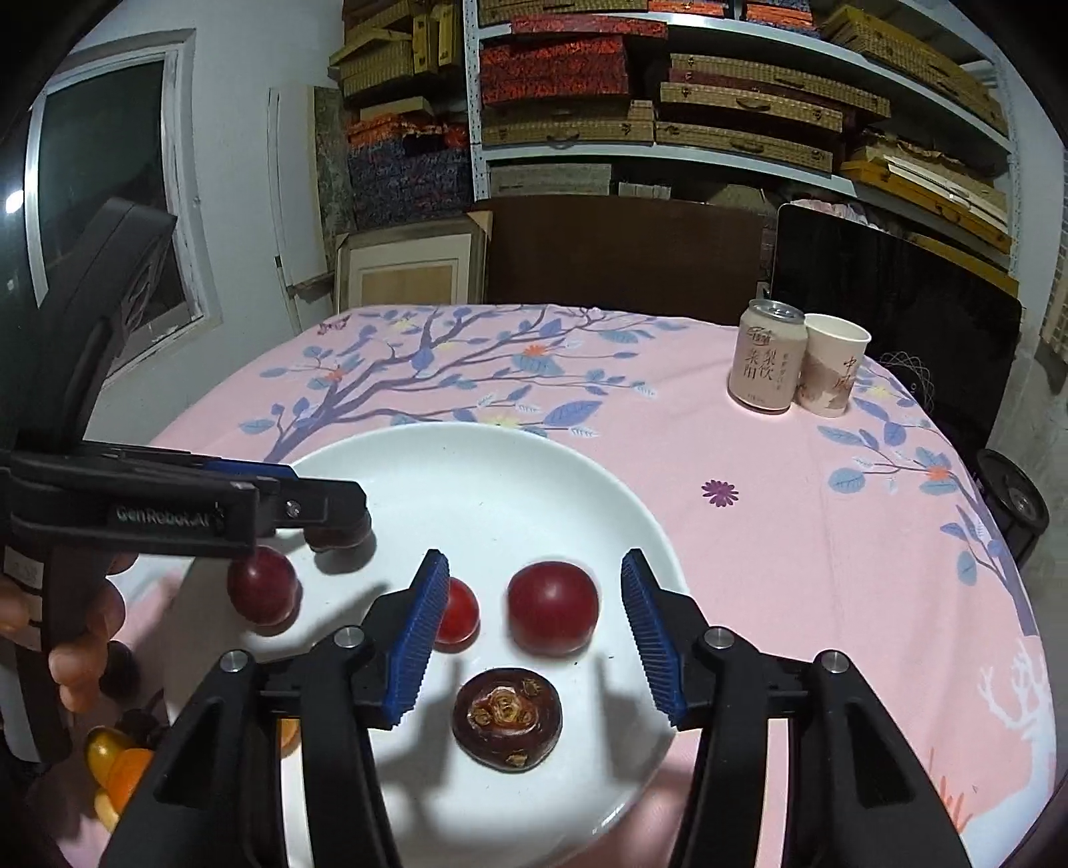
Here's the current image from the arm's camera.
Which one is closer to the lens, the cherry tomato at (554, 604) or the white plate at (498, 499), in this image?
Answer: the cherry tomato
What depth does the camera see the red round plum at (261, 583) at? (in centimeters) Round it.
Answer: 16 cm
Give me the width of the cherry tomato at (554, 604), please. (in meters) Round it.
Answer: 0.04 m
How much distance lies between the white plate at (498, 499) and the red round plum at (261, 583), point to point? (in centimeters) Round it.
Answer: 14 cm
